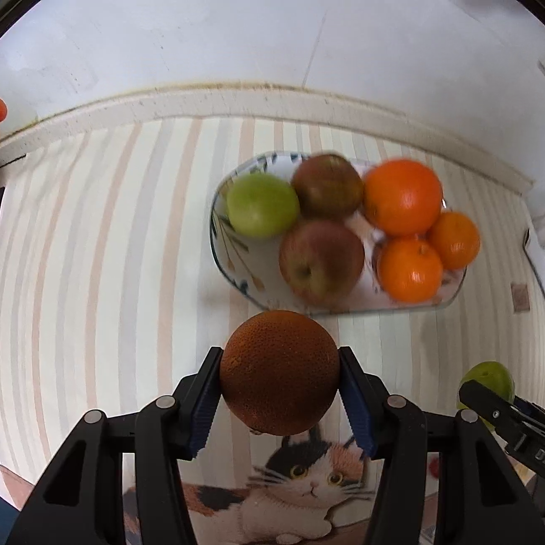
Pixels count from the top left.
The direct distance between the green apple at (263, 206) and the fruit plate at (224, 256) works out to 51 mm.
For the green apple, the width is 55 mm.
